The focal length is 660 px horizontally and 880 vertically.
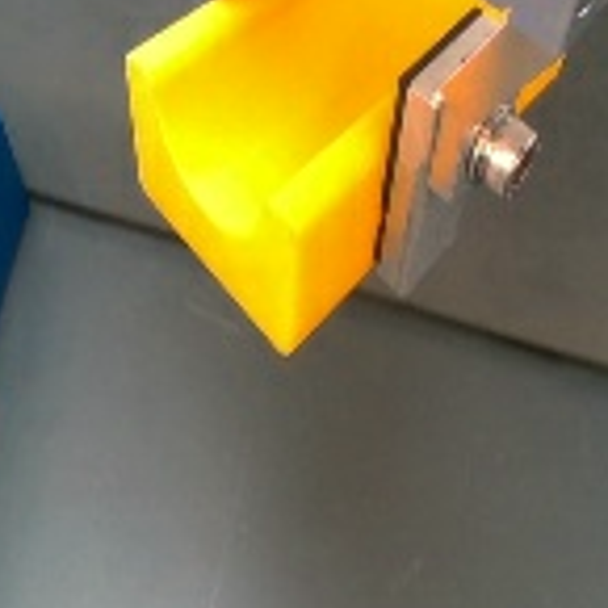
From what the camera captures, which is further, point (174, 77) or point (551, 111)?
point (551, 111)

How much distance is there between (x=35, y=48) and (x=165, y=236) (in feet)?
0.315

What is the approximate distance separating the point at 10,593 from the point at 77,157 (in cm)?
16.0

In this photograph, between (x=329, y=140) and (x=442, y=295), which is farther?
(x=442, y=295)

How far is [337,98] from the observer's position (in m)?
0.149

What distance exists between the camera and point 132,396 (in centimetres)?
29.3

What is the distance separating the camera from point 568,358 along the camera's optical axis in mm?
311

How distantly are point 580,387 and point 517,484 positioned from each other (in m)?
0.051

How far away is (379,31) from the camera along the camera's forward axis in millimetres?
160

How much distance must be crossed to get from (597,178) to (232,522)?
191mm

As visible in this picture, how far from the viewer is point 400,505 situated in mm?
276

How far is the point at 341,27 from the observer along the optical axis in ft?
0.511

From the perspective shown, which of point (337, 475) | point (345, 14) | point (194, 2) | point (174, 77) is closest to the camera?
point (174, 77)

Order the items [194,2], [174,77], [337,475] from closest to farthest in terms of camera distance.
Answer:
[174,77], [337,475], [194,2]

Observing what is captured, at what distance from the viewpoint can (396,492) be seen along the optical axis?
0.278 metres

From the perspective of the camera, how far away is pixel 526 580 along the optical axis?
26.4 centimetres

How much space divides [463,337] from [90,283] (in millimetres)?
181

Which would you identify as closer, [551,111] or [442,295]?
[551,111]

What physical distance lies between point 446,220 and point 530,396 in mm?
195

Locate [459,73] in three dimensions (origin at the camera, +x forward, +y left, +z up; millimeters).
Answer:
(108, -25, 28)

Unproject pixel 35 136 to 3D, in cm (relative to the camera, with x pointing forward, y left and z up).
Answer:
(32.9, 13.8, 6.5)

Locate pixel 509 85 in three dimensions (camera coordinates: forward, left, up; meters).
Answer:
(0.115, -0.036, 0.028)

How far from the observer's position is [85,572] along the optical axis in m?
0.258
